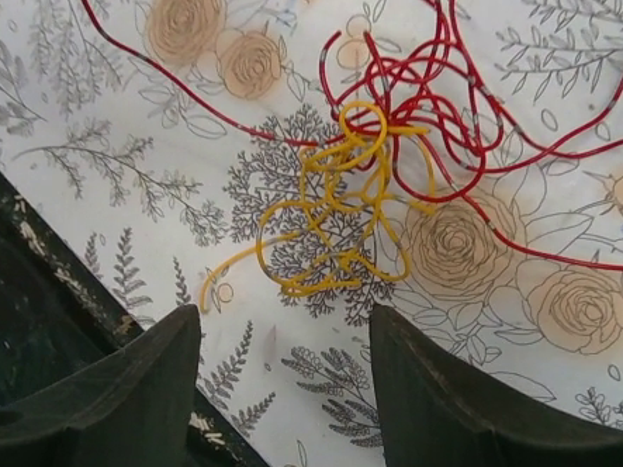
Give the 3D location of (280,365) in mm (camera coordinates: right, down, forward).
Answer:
(-12, 49, 206)

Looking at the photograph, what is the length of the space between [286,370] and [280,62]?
0.384ft

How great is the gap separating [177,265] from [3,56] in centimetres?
15.4

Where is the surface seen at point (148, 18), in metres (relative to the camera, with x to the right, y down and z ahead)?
(-0.072, -0.094, 0.240)

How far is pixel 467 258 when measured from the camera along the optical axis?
0.598ft

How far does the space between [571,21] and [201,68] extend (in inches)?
5.38

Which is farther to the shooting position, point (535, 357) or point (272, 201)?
point (272, 201)

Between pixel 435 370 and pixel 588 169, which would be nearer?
pixel 435 370

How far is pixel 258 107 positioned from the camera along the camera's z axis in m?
0.22

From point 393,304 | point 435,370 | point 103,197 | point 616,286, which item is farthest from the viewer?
point 103,197

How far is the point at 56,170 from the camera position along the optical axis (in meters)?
0.26

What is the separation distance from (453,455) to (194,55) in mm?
199

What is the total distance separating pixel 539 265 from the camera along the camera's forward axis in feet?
0.57

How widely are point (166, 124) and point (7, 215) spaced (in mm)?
113

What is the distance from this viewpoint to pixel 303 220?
0.21 m

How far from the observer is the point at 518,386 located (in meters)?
0.17

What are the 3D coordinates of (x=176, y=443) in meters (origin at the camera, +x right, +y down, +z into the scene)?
(-0.029, 0.045, 0.115)

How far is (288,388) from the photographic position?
0.667ft

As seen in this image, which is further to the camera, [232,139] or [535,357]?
[232,139]

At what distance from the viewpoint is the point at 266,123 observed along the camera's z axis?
21.4 cm

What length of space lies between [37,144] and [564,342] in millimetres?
242

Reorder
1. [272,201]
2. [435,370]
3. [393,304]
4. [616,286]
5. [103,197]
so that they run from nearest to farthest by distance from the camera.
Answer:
1. [435,370]
2. [616,286]
3. [393,304]
4. [272,201]
5. [103,197]

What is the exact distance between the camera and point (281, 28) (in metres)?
0.21
